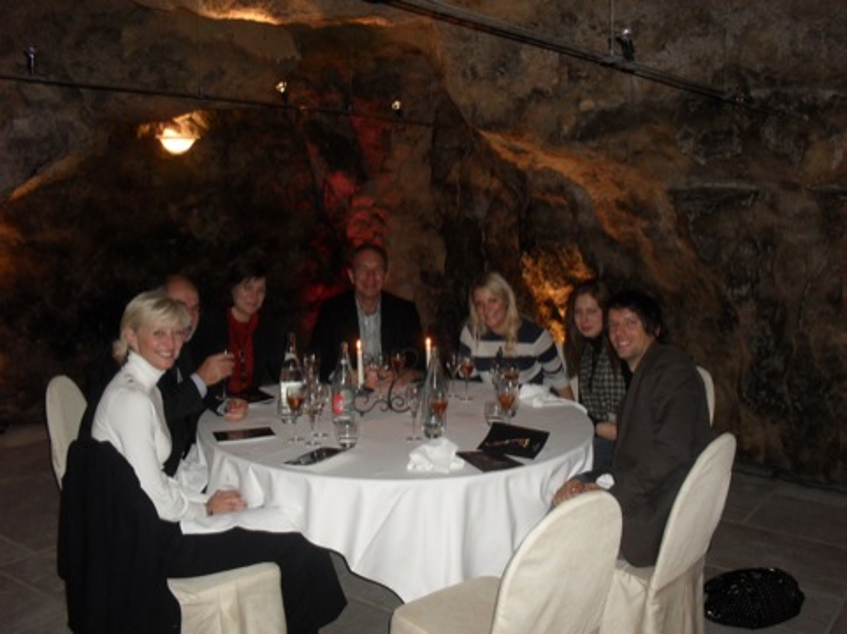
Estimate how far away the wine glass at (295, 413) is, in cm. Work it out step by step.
Edges: (295, 381), (295, 441)
Actual size ~ 24.8 cm
Size in pixels = 441 - 381 = 60 px
Focal length ~ 760 px
Depth = focal length * actual size / size in pixels = 760 * 24.8 / 60 = 314.1 cm
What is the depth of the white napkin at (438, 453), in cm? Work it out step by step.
Edges: (407, 461), (464, 463)
Actual size ~ 21.1 cm
Size in pixels = sqrt((464 - 407)**2 + (463 - 461)**2) = 57 px
Depth = focal length * actual size / size in pixels = 760 * 21.1 / 57 = 281.3 cm
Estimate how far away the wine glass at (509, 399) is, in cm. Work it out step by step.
Edges: (509, 375), (507, 420)
Actual size ~ 19.7 cm
Size in pixels = sqrt((509 - 507)**2 + (420 - 375)**2) = 45 px
Depth = focal length * actual size / size in pixels = 760 * 19.7 / 45 = 332.7 cm
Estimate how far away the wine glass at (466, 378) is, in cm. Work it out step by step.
Edges: (466, 356), (464, 400)
Actual size ~ 23.0 cm
Size in pixels = sqrt((466 - 464)**2 + (400 - 356)**2) = 44 px
Depth = focal length * actual size / size in pixels = 760 * 23.0 / 44 = 397.3 cm
